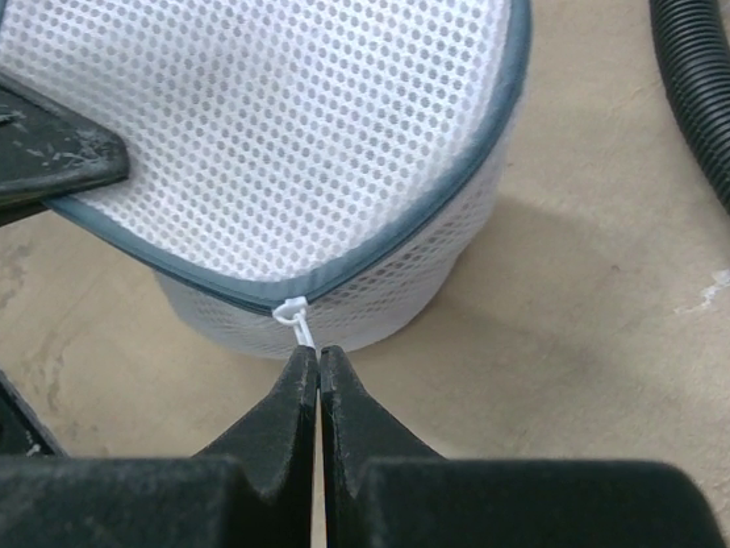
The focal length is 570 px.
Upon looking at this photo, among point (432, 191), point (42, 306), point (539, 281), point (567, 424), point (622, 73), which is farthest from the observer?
point (42, 306)

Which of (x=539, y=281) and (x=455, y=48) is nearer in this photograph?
(x=455, y=48)

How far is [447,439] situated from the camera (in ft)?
0.776

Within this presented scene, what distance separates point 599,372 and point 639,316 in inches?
1.03

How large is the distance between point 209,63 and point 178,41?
12 mm

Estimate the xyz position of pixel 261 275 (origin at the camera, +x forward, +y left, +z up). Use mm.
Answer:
(161, 30, -1)

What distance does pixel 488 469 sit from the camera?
0.112 feet

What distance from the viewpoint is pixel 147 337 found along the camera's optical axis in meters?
0.341

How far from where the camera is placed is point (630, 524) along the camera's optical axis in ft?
0.106

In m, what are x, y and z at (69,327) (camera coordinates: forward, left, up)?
(0.380, 0.206, -0.037)

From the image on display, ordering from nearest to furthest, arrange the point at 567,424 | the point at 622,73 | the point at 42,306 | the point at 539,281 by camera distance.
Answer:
the point at 567,424 → the point at 539,281 → the point at 622,73 → the point at 42,306

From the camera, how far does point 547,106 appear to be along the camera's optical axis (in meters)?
0.280

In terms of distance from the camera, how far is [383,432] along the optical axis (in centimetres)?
8.8

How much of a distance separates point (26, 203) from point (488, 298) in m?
0.182

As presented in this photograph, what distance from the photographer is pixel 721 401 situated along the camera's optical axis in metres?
0.202

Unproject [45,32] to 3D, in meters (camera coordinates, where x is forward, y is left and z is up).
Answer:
(0.171, 0.098, 0.074)

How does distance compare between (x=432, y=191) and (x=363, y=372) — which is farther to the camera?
(x=363, y=372)

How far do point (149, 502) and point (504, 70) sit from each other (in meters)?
0.149

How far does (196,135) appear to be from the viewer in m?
0.168

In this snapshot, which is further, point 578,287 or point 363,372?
point 363,372

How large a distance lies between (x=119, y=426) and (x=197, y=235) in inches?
8.21

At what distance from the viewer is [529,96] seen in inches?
11.30

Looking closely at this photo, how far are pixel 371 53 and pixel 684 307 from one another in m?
0.149
